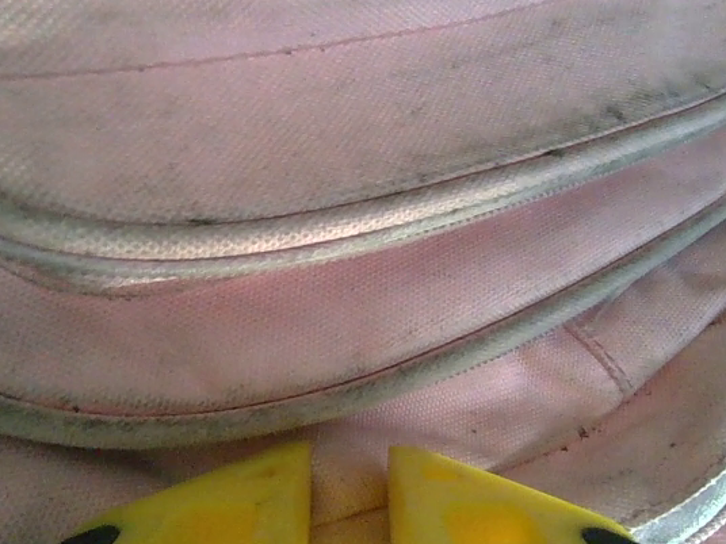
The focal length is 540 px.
Q1. So how far away from us is point (240, 493) in this picture in millimetres? Use a full sentence.
A1. Relative to the camera, point (240, 493) sits at a depth of 72 mm.

Q2. So how far away from us is point (652, 175) in this picture in millimetres? Use a full sentence.
A2. Relative to the camera, point (652, 175) sits at a depth of 133 mm.

Q3. So how far away from us is point (60, 478) in this picture in millimetres? Use a full sentence.
A3. Relative to the camera, point (60, 478) sits at a depth of 85 mm.

Q4. So how far away from us is point (649, 288) in this picture in millimetres? Use a full sentence.
A4. Relative to the camera, point (649, 288) sits at a depth of 138 mm.

Q5. So how far away from us is point (694, 338) in this picture in millimetres? Use a full sentence.
A5. Relative to the camera, point (694, 338) sits at a depth of 139 mm.

Q6. So how far away from us is point (549, 10) in this picture in millimetres? Use a full sentence.
A6. Relative to the camera, point (549, 10) sits at a depth of 123 mm.

